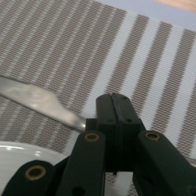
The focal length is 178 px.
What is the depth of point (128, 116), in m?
0.084
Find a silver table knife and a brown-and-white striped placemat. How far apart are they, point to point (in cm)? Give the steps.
Silver table knife: at (28, 95), depth ≈ 15.3 cm
Brown-and-white striped placemat: at (183, 61), depth ≈ 15.6 cm
Difference across the image ≈ 13.9 cm
Depth difference = 15.6 − 15.3 = 0.3 cm
Total distance = √(difference across the image² + depth difference²) = √(13.9² + 0.3²) = 13.9 cm
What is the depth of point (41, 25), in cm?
17.4
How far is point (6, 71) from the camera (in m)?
0.160
